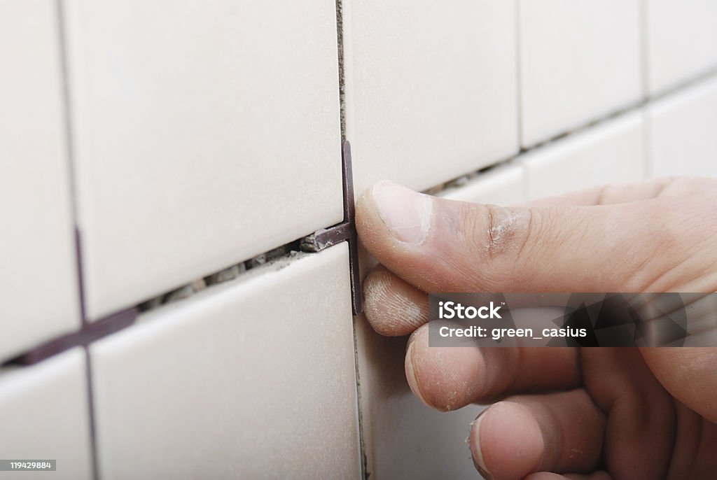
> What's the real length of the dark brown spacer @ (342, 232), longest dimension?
36 mm
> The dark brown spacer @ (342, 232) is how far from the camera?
220 mm
